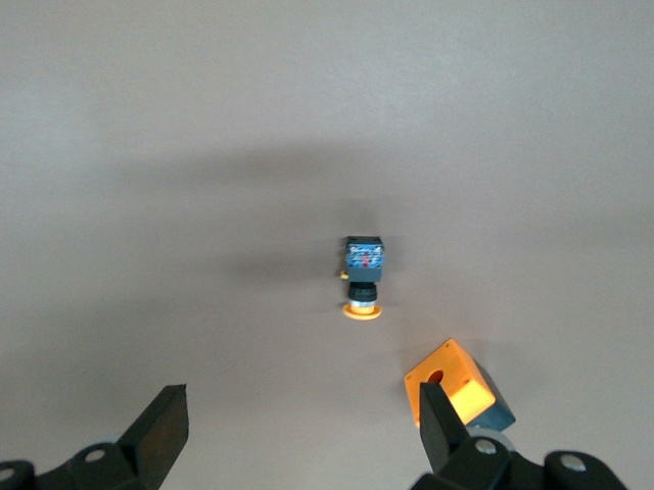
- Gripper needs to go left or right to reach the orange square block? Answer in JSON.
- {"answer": "right"}
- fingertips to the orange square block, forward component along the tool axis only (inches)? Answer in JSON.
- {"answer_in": 9}
